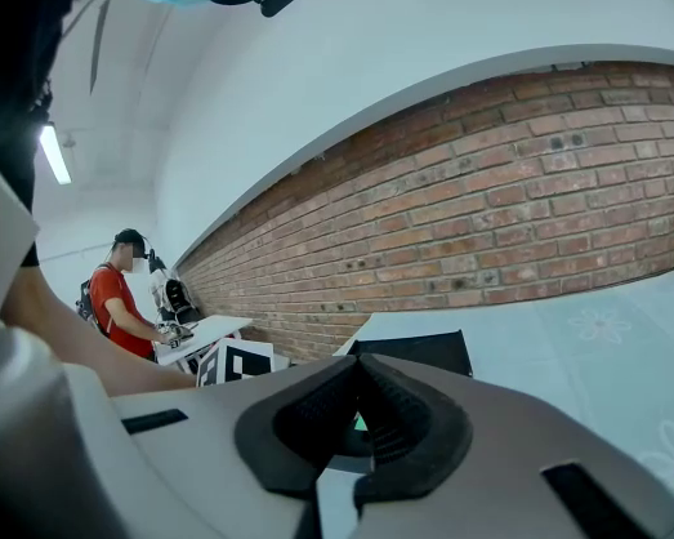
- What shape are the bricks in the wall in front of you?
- The bricks are rectangular.
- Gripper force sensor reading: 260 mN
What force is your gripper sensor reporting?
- 260 mN
- Which is closer to the camera if you compare the point at <379, 119> and the point at <369, 274>?
- The point at <379, 119> is closest.
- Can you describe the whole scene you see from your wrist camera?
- A dark gripper reaches over a pale table beside a long red-brick wall set into white plaster. On the left, a person in a red shirt and black cap stands working at another white table, and a bare arm reaches in close to the camera. A white block with black square markings and a flat-sided black object are near the gripper.
- From where this photo was taken, how far away is the point at <481, 330>?
- Approximately 16.5 inches.
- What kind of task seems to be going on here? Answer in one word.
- Manipulation
- What's the camera's distance to the point at <260, 146>?
- The camera is 28.9 inches from the point at <260, 146>.
- If I'm looking through this camera, how far away is the black box at <416, 351>?
- About 13.6 inches from the camera.
